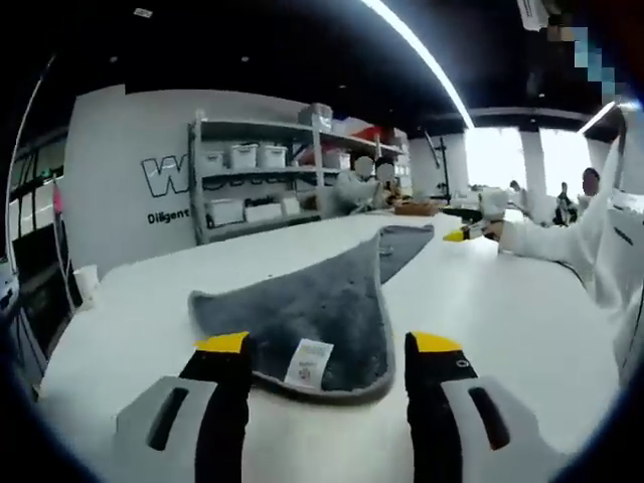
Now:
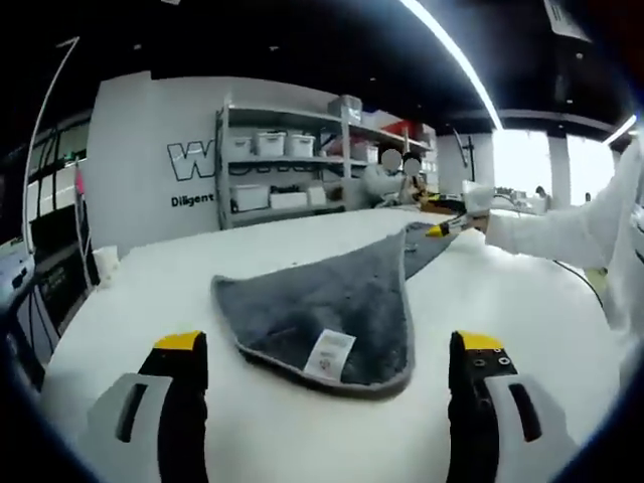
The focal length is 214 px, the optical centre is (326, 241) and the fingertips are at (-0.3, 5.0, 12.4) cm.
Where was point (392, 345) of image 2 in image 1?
[372, 351]
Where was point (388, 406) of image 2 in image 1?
[372, 411]
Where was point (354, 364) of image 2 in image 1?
[334, 372]
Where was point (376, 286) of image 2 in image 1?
[352, 292]
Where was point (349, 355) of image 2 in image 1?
[328, 363]
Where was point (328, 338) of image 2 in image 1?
[306, 348]
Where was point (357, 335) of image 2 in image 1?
[335, 343]
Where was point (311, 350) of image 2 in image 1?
[290, 361]
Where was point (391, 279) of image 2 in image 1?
[367, 284]
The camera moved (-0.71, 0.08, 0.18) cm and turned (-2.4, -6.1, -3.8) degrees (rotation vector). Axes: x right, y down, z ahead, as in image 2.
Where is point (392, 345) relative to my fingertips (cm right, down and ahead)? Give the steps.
Same point in image 1: (372, 351)
Lens distortion: too large to triangulate
Depth ~ 17.5 cm
Right of the camera ~ 6.2 cm
Down from the camera ~ 9.7 cm
From the fingertips = (right, down, depth) - fingertips = (6.2, 9.7, 17.5) - (-0.3, 5.0, 12.4) = (6.5, 4.7, 5.1) cm
Between the fingers? no
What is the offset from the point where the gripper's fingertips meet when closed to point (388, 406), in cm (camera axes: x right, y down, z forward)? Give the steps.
Same point in image 1: (372, 411)
Lens distortion: too large to triangulate
Depth ~ 11.5 cm
Right of the camera ~ 4.4 cm
Down from the camera ~ 11.9 cm
From the fingertips = (right, down, depth) - fingertips = (4.4, 11.9, 11.5) - (-0.3, 5.0, 12.4) = (4.7, 6.9, -0.9) cm
Between the fingers? no
